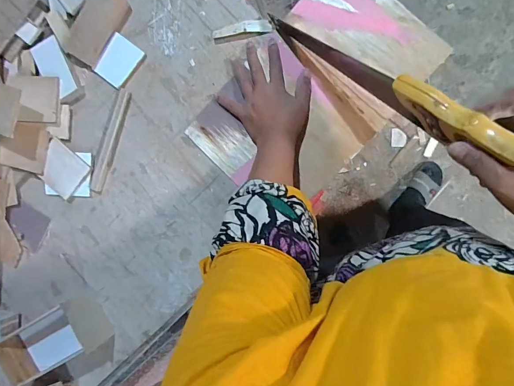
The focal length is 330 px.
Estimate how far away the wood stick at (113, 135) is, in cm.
56.2
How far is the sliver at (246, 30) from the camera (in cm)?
52.1
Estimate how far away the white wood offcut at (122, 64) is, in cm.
54.5
